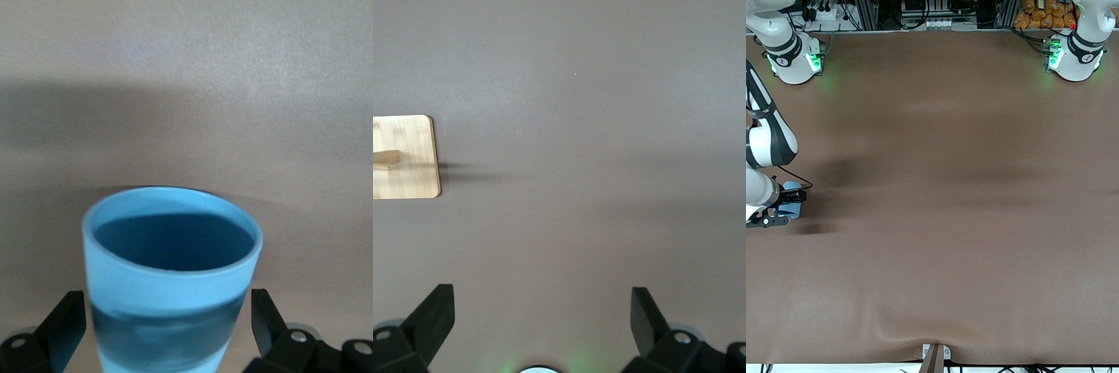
Q: Distance of the spot at (196, 87) from the lens? Answer in a sentence.
A: It's 6.1in away.
Q: By how much does the camera's distance to the spot at (289, 167) exceed its distance to the cup at (170, 288)? Answer in a sentence.
A: The spot at (289, 167) sits 2.4in further back.
Q: Is the separation between the spot at (104, 266) and the camera under 2.1in? True or false?
A: False
Q: What's the depth to the spot at (216, 19)? Answer in a sentence.
A: Its depth is about 5.8in.
Q: Can you tell if the spot at (60, 32) is more than 4in away from the camera? True or false?
A: True
